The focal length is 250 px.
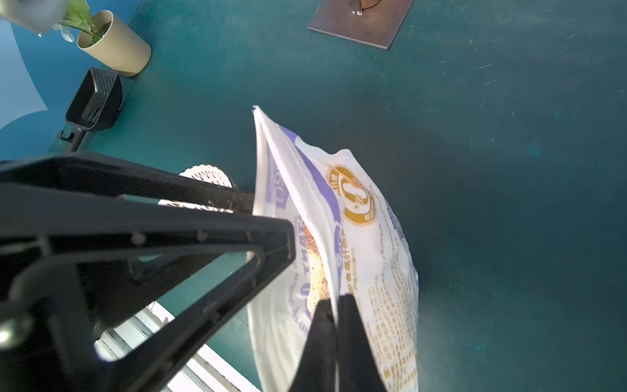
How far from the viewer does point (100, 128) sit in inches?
18.82

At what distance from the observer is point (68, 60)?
0.533m

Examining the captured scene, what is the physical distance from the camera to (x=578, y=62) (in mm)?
254

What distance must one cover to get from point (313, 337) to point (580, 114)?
349 millimetres

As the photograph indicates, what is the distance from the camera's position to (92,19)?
458mm

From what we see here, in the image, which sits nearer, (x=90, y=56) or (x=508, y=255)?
(x=508, y=255)

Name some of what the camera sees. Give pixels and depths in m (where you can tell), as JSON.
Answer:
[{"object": "bag", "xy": [359, 234], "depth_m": 0.125}, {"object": "breakfast bowl", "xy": [207, 175]}]

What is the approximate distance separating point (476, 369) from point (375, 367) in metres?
0.236

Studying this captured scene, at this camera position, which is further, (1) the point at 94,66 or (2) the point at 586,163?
(1) the point at 94,66

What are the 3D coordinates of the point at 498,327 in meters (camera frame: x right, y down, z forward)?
(0.172, 0.113, 0.230)

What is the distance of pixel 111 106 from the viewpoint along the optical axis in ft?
1.575

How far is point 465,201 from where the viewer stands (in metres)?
0.262

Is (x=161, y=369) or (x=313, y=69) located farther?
(x=313, y=69)

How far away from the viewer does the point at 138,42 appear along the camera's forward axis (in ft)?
1.583

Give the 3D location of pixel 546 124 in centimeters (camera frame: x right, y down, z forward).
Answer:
(25.3, -7.2, 25.2)

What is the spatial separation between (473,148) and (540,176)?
2.61 inches

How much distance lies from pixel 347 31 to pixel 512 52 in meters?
0.219

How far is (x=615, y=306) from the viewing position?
207 millimetres
